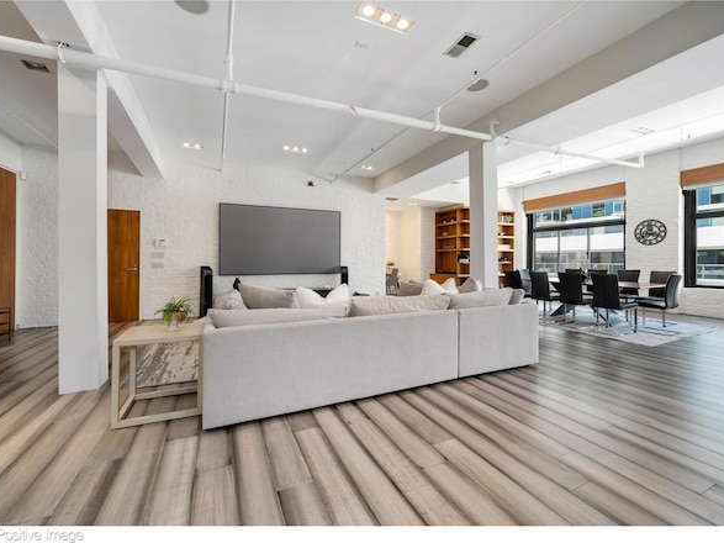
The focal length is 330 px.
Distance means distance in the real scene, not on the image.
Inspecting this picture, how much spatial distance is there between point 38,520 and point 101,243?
2.20 metres

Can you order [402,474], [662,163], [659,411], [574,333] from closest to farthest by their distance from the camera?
[402,474]
[659,411]
[574,333]
[662,163]

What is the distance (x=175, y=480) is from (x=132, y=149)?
16.2 feet

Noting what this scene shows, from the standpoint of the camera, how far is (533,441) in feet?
6.54

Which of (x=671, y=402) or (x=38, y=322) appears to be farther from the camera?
(x=38, y=322)

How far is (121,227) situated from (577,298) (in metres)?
8.11

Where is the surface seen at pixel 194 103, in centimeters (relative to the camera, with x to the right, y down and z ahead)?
(-221, -221, 430)

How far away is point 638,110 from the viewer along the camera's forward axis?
3.84m

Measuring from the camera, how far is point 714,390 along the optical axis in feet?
9.02

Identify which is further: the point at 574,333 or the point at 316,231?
the point at 316,231

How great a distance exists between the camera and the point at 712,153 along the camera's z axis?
6.09 metres

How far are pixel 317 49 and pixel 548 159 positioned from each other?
19.2 ft

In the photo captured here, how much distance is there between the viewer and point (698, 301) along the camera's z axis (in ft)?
21.0

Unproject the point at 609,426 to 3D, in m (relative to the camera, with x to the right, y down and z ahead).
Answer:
(1.64, 1.03, 2.17)

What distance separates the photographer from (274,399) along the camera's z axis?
225 cm

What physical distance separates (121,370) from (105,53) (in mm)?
2968

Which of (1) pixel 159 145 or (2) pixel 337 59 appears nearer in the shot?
(2) pixel 337 59

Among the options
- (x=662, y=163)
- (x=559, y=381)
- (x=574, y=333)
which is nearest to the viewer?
(x=559, y=381)

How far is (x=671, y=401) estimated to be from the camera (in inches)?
99.7

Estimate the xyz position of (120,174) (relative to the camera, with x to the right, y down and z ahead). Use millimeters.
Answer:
(-4462, -1783, 6026)

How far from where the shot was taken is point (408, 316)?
2.74 metres

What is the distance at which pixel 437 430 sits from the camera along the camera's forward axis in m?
2.13

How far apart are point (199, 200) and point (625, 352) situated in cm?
738
